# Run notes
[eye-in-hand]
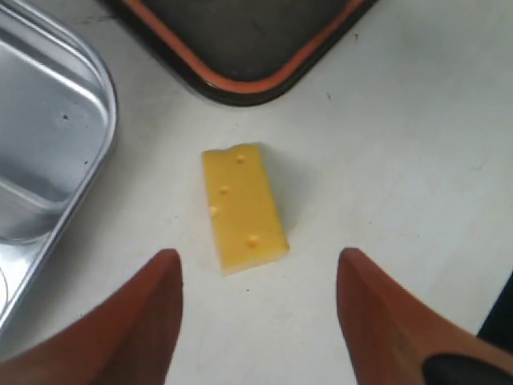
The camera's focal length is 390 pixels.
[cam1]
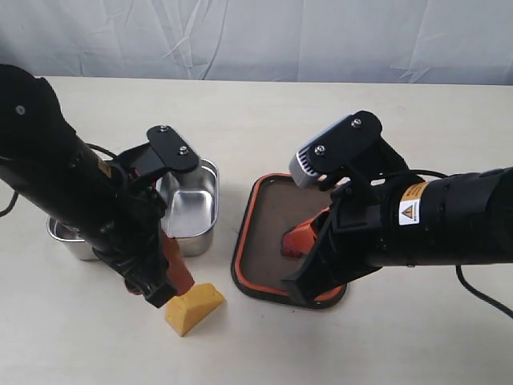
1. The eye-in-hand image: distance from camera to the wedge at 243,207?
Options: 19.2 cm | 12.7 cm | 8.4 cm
19.2 cm
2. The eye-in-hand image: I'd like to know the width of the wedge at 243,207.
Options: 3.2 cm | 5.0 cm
3.2 cm
